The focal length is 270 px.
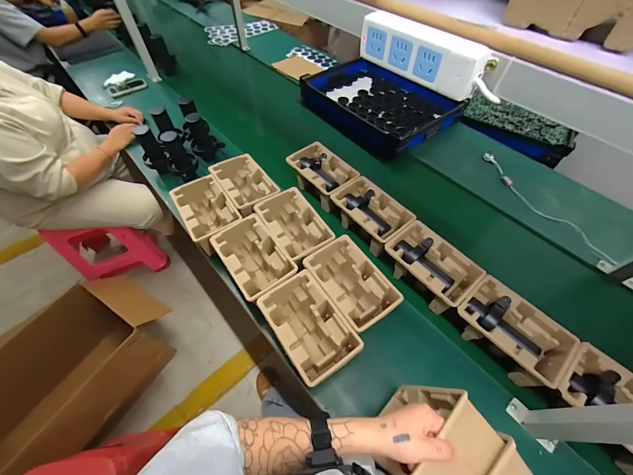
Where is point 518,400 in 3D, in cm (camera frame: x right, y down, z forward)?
(45.3, 36.4, 61.6)

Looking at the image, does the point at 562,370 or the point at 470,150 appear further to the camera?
the point at 470,150

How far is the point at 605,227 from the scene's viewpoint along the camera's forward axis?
0.860m

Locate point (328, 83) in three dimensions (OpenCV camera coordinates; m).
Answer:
(0.054, -0.714, 1.271)

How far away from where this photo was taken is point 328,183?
0.901 metres

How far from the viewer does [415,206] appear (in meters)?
1.140

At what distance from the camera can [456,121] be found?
1.227 meters

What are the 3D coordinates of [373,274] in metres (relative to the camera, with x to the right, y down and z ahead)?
(0.144, 0.094, 0.698)

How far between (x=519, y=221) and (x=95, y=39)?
2.193 meters

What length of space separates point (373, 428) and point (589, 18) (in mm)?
495

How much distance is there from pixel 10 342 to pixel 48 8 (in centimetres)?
186.1

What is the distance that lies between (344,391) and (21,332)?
4.150 ft

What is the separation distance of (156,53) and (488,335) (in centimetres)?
172.2

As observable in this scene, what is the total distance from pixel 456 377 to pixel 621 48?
2.095 ft

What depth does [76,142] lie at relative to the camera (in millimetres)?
1045

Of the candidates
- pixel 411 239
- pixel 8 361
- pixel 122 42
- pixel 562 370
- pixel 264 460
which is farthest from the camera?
pixel 122 42

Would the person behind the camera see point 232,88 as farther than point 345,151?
Yes

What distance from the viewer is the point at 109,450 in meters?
0.877

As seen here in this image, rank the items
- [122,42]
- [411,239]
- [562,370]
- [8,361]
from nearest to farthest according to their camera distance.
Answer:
[562,370], [411,239], [8,361], [122,42]

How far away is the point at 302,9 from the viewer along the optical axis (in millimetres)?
1750

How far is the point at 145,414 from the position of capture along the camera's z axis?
1208 millimetres

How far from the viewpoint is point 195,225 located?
78.4cm

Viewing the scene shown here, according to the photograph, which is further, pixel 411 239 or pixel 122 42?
pixel 122 42
